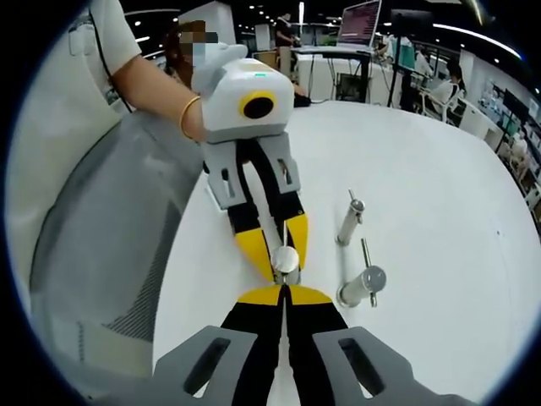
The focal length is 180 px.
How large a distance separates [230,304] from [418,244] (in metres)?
0.23

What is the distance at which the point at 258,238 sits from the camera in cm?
13.4

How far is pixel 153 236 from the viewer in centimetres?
22.7

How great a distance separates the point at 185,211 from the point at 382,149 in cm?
35.5

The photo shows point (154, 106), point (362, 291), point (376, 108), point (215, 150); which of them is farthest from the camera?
point (376, 108)

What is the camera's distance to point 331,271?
0.548 feet

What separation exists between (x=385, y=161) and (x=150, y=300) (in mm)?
451

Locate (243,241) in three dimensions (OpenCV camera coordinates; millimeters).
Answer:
(-27, 26, 131)

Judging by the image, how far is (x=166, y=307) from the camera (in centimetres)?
14.6

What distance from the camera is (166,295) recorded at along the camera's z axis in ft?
0.51

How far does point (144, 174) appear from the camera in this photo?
0.698 ft

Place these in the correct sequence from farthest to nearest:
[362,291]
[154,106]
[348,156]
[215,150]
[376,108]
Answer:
[376,108] → [348,156] → [154,106] → [215,150] → [362,291]

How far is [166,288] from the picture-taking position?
6.32 inches

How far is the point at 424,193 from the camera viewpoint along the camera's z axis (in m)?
0.22

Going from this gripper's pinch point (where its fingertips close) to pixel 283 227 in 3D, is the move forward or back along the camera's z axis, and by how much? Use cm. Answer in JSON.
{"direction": "forward", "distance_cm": 2.1}

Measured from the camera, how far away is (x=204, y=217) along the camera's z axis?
0.22m

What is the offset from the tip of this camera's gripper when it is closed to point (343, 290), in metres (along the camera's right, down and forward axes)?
(0.056, 0.016, 0.021)

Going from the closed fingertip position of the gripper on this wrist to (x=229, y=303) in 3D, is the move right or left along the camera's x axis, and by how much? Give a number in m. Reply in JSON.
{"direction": "left", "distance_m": 0.053}

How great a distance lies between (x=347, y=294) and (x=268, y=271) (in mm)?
71

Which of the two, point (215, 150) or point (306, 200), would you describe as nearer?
point (215, 150)

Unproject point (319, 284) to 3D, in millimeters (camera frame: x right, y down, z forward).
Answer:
(39, 75, 160)

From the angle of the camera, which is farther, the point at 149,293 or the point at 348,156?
the point at 348,156

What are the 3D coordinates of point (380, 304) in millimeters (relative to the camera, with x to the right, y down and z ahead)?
(101, 97, 138)

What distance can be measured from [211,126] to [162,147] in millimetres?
190

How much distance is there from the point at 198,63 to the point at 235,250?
0.601 ft

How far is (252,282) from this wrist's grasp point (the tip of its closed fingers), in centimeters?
5.3

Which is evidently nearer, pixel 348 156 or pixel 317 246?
pixel 317 246
